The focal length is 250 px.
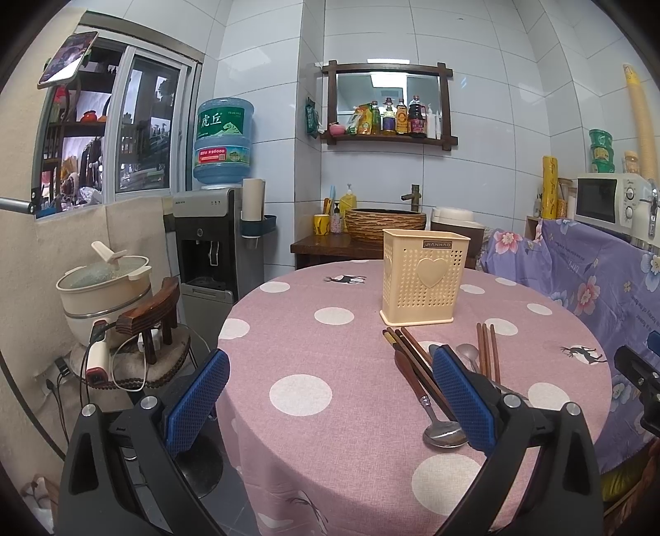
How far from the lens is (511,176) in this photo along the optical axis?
1.13 m

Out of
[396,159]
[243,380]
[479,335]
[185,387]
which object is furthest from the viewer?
[396,159]

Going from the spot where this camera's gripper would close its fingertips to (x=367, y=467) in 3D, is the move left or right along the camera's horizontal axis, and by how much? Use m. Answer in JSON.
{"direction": "right", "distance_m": 0.032}

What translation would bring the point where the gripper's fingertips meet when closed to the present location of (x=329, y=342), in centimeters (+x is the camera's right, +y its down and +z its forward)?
(-0.1, 6.3, 24.0)

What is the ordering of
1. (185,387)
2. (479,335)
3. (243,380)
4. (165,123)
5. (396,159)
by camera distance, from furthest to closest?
(396,159) → (165,123) → (479,335) → (243,380) → (185,387)

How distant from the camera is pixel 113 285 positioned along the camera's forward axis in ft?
1.30

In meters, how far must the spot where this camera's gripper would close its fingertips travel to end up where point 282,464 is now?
0.15

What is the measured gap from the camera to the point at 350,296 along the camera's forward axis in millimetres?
542

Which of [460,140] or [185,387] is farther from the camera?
[460,140]

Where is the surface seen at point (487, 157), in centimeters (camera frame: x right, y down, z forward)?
(91.2, -69.2, 114.2)

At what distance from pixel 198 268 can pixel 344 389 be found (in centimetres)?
98.1

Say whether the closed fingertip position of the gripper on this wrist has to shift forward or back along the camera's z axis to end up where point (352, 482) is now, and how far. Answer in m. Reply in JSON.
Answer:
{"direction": "forward", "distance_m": 0.026}

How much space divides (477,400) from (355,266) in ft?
2.29

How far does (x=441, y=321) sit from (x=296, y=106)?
1077mm

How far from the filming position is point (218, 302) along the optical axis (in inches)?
39.31

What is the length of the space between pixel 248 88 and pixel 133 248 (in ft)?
3.05

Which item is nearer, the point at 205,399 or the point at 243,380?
the point at 205,399

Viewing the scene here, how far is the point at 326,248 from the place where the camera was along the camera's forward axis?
105.7 centimetres

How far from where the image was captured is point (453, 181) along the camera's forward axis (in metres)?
1.25

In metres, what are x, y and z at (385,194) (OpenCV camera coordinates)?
(0.314, -0.467, 1.365)

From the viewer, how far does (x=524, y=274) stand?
0.80m

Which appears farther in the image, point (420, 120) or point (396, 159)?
point (396, 159)

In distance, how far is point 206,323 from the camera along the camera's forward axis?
1.06 meters

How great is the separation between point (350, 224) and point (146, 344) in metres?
0.92

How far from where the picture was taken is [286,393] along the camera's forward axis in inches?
10.40

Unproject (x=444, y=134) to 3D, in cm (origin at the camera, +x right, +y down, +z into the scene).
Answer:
(63.5, -78.9, 114.2)

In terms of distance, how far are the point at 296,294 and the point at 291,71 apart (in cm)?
107.3
